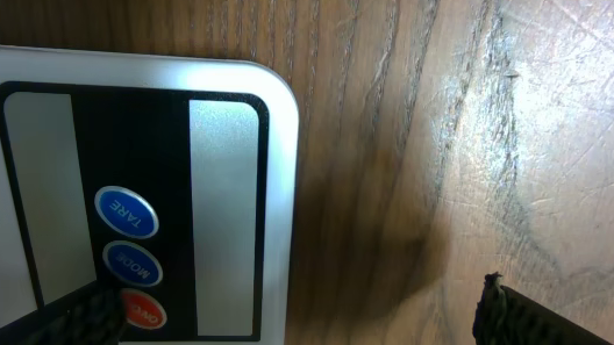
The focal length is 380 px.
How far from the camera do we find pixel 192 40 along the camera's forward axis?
3.63 inches

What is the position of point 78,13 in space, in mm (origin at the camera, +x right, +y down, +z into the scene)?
(-56, -39, 90)

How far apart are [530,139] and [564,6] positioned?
33 millimetres

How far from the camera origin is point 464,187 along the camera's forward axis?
0.10 meters

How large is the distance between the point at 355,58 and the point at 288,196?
38 millimetres

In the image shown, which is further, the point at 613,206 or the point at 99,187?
the point at 613,206

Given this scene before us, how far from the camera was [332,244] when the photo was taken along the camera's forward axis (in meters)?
0.11

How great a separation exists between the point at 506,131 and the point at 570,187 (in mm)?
26

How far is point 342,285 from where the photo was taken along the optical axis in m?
0.12

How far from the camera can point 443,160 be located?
4.04 inches

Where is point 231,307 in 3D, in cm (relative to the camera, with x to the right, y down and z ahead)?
(-2.0, 3.6, 10.0)

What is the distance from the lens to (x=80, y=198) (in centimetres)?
8.4

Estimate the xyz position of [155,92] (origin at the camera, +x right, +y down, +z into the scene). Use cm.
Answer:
(-3.2, -1.7, 7.8)

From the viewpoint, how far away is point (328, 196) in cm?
10.7

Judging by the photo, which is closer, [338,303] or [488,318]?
[488,318]

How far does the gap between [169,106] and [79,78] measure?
0.060ft

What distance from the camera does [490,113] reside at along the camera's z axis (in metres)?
0.10

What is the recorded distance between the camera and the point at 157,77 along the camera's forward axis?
78mm

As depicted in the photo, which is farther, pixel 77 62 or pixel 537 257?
pixel 537 257

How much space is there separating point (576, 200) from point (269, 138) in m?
0.09
